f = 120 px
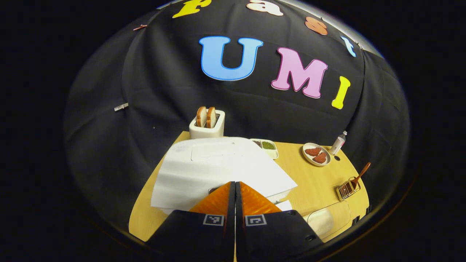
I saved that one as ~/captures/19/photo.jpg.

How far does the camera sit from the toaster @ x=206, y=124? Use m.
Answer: 0.445m
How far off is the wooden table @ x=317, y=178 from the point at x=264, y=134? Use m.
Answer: 0.443m
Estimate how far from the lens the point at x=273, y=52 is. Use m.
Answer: 0.444m
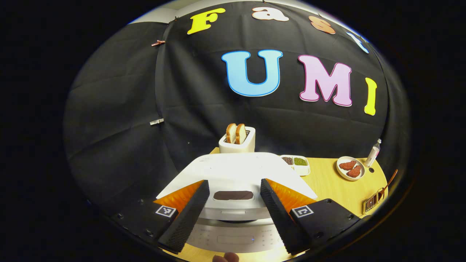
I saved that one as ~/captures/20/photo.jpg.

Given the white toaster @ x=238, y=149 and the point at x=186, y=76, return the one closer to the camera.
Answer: the white toaster @ x=238, y=149
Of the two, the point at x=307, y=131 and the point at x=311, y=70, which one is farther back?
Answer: the point at x=307, y=131
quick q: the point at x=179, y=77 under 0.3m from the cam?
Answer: no
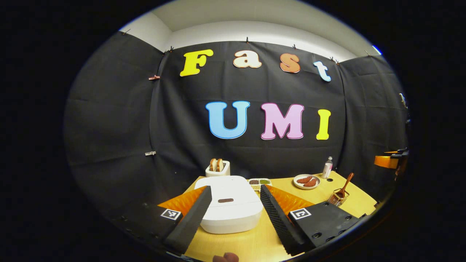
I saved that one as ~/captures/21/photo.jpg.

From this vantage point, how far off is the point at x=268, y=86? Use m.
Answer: 0.810m
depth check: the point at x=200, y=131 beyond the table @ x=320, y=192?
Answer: yes
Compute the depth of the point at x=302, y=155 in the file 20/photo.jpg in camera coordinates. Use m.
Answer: 0.618m
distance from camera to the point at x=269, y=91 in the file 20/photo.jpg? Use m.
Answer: 0.543m
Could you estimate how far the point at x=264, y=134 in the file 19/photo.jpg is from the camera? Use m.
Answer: 0.722m
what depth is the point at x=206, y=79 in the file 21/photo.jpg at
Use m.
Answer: 0.825m
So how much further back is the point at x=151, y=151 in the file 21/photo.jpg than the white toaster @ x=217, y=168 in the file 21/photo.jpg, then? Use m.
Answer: 0.161m
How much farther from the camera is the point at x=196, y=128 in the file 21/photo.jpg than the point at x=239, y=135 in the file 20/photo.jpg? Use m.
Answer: 0.422m
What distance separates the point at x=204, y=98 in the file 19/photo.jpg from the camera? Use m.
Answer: 0.598m
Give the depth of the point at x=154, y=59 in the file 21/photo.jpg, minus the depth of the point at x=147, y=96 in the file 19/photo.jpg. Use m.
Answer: 0.141m
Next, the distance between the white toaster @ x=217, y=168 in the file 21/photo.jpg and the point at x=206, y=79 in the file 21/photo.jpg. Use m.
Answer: 0.748m
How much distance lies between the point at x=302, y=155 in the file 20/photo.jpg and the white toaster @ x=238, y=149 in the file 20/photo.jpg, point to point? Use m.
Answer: 0.465m
